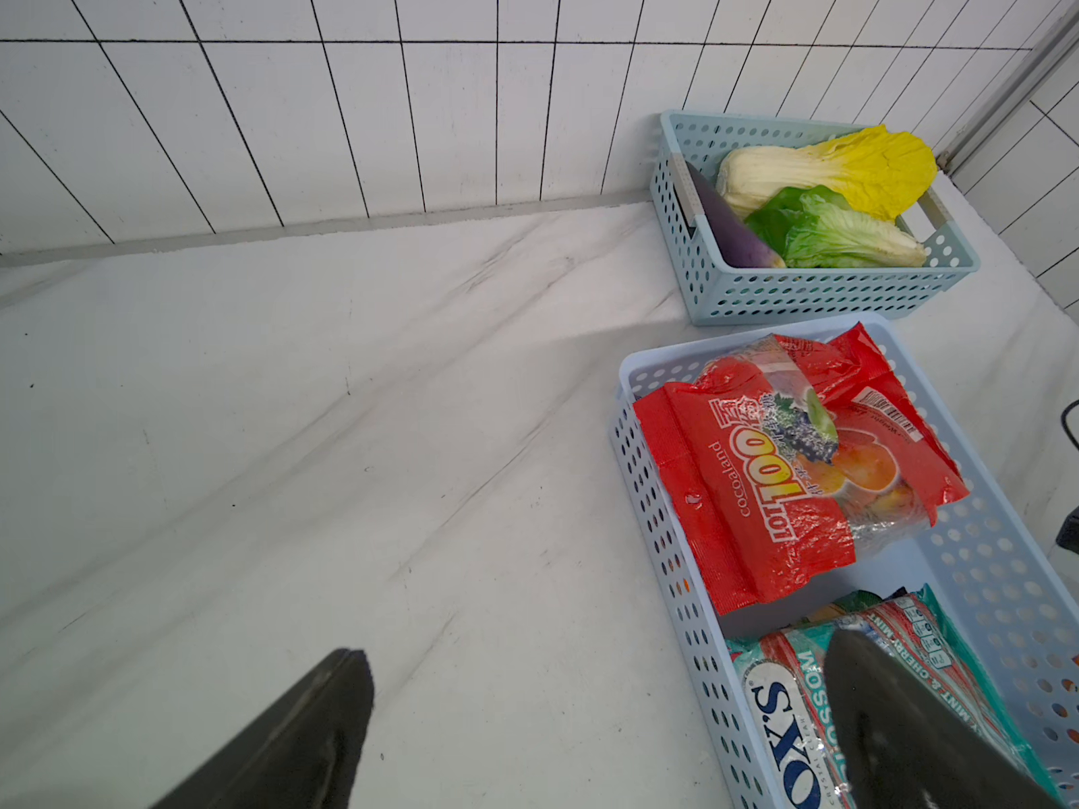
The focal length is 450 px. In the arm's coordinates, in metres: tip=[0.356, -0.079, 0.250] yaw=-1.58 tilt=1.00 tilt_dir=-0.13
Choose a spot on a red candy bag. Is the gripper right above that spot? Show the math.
Red candy bag: pixel (802, 462)
Spot straight below the gripper: (505, 675)
Error right in the picture: about 0.151 m
Error up in the picture: about 0.098 m
Picture right, in the arm's axes = (cos(yaw), sin(yaw)) = (cos(-1.58), sin(-1.58)) = (-0.009, -1.000)
Picture up, in the arm's axes = (-sin(yaw), cos(yaw)) = (1.000, -0.009)
Move = error right * picture right + error up * picture up = 0.151 * (-0.009, -1.000) + 0.098 * (1.000, -0.009) = (0.097, -0.152) m
Target = tip + move = (0.356, -0.079) + (0.097, -0.152) = (0.453, -0.231) m
Length of the move = sqrt(0.097^2 + (-0.152)^2) = 0.180 m
Lined up (within 0.02 m)? 0.180 >= 0.02, so no
